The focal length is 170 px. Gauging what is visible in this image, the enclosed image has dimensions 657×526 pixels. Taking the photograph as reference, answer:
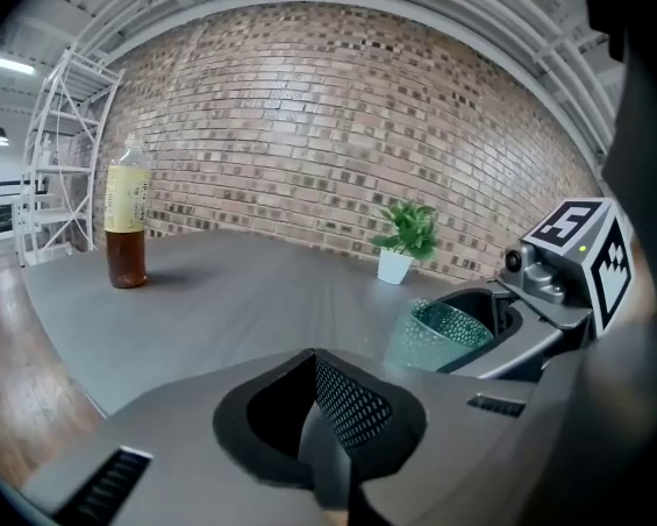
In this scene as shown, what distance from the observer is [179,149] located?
0.673 metres

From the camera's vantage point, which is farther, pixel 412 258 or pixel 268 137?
pixel 268 137

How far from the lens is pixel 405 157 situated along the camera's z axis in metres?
0.713

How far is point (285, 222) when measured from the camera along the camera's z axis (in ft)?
2.579

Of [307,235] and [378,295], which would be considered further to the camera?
[307,235]

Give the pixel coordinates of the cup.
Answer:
(440,335)

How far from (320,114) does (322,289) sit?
79.5 cm

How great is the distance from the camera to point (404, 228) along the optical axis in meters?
0.495

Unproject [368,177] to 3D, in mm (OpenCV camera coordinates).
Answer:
(182, -384, 738)

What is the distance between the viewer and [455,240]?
0.806m

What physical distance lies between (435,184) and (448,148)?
21.4cm

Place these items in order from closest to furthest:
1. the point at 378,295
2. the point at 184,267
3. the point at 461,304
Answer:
the point at 461,304 < the point at 184,267 < the point at 378,295

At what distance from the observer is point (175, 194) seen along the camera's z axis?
2.414ft

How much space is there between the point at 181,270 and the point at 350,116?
883 mm

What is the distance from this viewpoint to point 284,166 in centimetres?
72.3

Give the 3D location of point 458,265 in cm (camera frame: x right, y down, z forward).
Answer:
(70.4, 1.8, 83.9)

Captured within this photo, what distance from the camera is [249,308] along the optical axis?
0.759ft

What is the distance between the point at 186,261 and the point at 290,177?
0.591 meters
